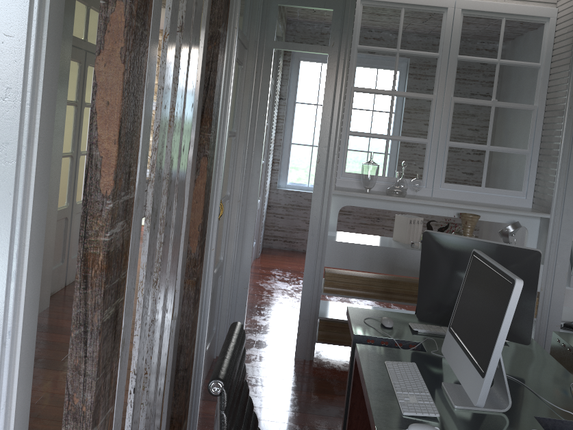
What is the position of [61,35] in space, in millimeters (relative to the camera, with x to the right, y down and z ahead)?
(-634, -504, 1658)

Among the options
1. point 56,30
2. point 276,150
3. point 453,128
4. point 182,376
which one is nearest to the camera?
point 56,30

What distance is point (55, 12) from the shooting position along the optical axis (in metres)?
1.60

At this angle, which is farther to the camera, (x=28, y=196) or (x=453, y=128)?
(x=453, y=128)

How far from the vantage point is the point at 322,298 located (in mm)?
5983

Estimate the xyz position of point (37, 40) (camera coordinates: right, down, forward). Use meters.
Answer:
(-0.66, -0.46, 1.56)

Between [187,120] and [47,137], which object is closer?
[47,137]

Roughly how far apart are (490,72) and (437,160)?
29.5 inches

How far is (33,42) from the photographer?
1553 mm

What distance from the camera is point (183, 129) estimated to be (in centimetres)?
221

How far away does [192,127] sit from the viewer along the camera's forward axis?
2.44m

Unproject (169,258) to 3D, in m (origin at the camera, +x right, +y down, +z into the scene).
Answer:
(-0.44, 0.16, 2.27)

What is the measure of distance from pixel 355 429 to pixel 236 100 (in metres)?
2.12

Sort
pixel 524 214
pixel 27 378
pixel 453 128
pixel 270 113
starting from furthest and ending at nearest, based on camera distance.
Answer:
pixel 270 113
pixel 453 128
pixel 524 214
pixel 27 378

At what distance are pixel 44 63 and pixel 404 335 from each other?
1922 mm

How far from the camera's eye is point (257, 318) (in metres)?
5.15

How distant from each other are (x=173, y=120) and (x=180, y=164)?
0.24 m

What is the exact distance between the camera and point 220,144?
9.42 feet

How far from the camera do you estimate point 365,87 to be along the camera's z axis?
4.42 meters

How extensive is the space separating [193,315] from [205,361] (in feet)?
3.65

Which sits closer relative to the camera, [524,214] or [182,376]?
[182,376]

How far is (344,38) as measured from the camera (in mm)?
4034

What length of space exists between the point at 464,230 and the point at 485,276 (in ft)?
7.28
